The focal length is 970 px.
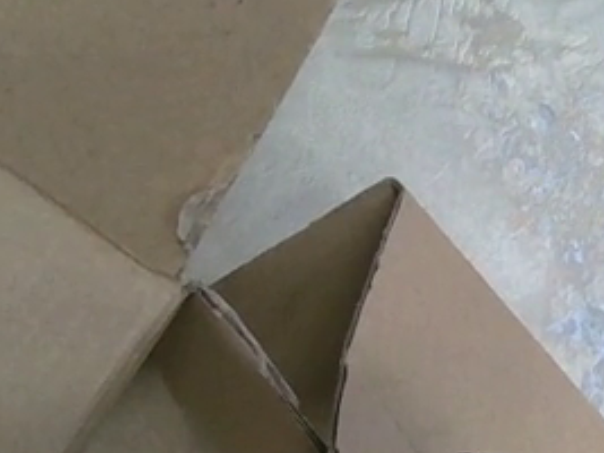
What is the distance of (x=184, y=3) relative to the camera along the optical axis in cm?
12.6

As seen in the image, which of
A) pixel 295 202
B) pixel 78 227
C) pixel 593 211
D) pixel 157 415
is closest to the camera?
pixel 78 227

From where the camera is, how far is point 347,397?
14.7cm

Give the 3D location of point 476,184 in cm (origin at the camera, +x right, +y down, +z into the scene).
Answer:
(4.6, -1.1, 25.2)

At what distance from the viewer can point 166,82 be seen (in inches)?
5.09

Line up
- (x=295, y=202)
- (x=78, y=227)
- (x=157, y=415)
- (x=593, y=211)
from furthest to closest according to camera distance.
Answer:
(x=593, y=211) > (x=295, y=202) > (x=157, y=415) > (x=78, y=227)

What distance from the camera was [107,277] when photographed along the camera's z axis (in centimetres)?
13.3

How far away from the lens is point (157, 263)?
0.446 ft

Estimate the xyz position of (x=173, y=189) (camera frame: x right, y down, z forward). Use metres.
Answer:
(-0.017, -0.005, 0.135)

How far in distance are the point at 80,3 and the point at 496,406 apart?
0.097 metres

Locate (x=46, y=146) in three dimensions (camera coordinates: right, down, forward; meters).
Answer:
(-0.031, -0.010, 0.129)

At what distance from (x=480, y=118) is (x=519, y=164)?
0.019 meters

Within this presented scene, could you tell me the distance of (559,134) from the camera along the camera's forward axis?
0.272m

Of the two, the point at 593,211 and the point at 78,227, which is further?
the point at 593,211

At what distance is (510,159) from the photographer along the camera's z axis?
0.853 ft

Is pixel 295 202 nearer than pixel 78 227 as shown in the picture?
No

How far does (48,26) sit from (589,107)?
192 millimetres

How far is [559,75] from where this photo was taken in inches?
10.71

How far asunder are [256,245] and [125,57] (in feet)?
0.298

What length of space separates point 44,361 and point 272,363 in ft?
0.112

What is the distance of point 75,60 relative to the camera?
0.127 meters
